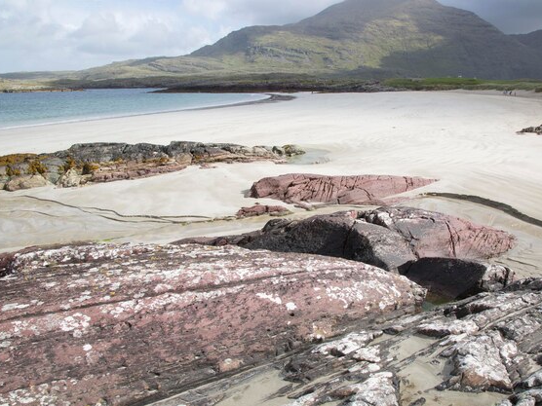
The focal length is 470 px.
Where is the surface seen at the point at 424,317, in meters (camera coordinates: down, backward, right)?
(1.10, -4.48, 1.46)

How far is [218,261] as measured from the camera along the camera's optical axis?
487 cm

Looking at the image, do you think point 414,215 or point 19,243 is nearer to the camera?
point 414,215

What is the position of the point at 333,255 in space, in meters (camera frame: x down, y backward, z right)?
(0.73, -6.50, 0.87)

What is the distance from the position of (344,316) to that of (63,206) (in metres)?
9.60

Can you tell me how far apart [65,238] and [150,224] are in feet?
5.64

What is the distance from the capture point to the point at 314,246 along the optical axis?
6.69 m

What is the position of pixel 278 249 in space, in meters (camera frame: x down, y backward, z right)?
(0.68, -6.87, 0.11)

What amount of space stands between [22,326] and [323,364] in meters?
2.32

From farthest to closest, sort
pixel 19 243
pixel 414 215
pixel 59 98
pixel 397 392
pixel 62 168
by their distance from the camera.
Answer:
pixel 59 98 > pixel 62 168 > pixel 19 243 > pixel 414 215 > pixel 397 392

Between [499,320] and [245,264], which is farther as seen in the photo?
[245,264]

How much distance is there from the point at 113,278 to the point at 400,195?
26.1 feet

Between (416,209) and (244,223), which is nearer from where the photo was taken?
(416,209)

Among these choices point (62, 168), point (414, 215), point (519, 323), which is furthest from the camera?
point (62, 168)

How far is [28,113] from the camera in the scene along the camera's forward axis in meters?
45.1

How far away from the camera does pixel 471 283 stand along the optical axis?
5571 millimetres

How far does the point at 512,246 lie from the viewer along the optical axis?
7.57 m

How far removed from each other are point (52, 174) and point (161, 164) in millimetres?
3302

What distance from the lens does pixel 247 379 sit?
12.1 feet

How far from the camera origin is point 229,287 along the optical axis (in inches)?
173

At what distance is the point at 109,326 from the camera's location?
12.4 ft

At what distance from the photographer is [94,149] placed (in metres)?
16.5

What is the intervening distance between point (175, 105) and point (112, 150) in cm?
3529
